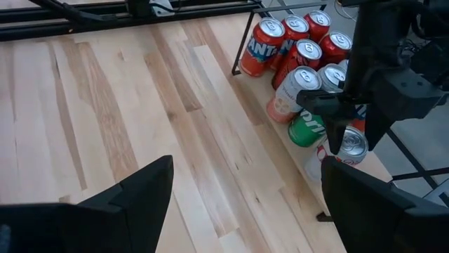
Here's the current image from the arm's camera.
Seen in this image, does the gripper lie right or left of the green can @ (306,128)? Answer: left
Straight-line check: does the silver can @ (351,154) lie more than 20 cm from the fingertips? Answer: yes
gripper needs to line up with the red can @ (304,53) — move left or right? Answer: right
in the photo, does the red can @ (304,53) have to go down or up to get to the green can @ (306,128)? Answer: down
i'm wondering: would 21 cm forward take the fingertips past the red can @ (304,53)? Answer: no
